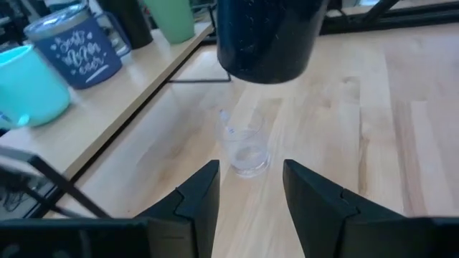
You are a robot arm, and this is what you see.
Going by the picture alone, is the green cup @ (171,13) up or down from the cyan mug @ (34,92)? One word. up
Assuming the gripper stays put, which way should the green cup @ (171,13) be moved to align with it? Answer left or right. right
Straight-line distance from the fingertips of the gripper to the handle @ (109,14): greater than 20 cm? yep
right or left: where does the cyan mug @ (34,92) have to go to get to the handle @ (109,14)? right
